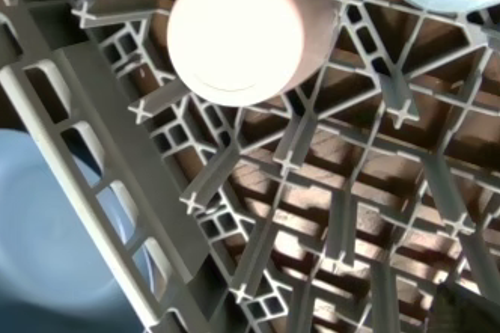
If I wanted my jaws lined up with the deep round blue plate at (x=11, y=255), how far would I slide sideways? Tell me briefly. 14.6 cm left, more or less.
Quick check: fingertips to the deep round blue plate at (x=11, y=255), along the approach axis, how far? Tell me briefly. Close to 26.9 cm.
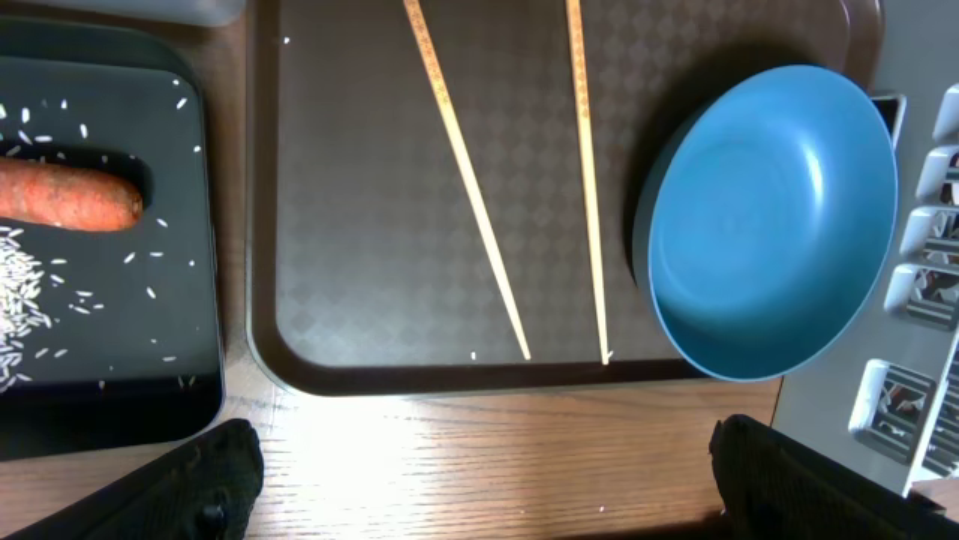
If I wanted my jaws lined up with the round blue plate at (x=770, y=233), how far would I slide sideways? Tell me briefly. 21.5 cm right, more or less.
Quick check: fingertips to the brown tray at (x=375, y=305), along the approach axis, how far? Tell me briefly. Close to 17.8 cm.
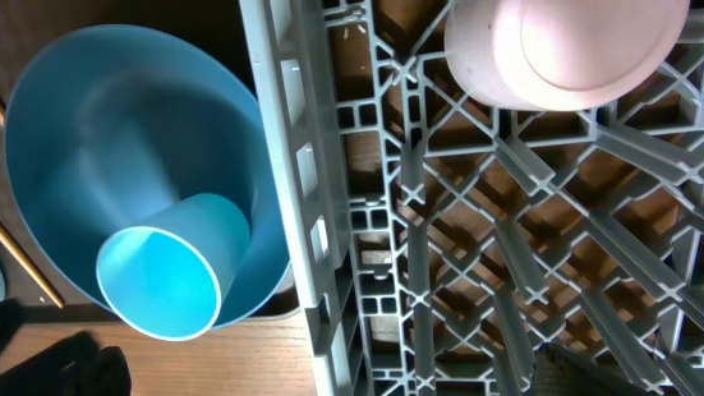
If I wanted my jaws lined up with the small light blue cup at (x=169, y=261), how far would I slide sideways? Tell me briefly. 10.3 cm left, more or less.
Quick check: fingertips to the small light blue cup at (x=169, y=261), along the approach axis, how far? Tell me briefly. Close to 17.1 cm.
